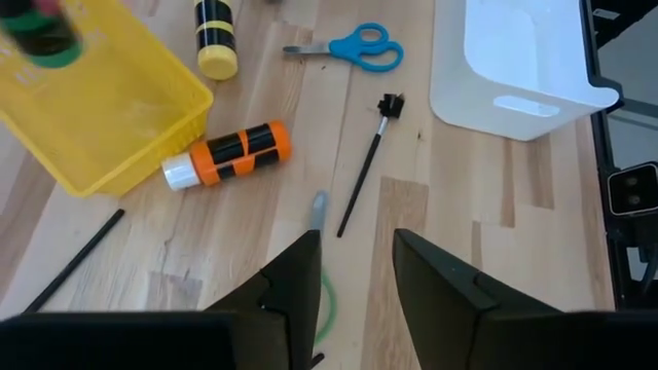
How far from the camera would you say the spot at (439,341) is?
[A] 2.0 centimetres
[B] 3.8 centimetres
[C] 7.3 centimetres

[C] 7.3 centimetres

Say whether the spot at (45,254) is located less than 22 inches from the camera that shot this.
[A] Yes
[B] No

[A] Yes

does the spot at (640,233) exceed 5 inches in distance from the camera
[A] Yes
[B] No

[A] Yes

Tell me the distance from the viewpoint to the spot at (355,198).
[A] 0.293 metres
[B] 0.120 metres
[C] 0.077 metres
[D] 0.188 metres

[A] 0.293 metres

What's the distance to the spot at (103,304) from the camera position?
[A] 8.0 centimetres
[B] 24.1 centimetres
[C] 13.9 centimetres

[B] 24.1 centimetres

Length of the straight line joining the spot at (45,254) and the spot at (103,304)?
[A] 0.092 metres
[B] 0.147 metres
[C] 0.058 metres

[C] 0.058 metres

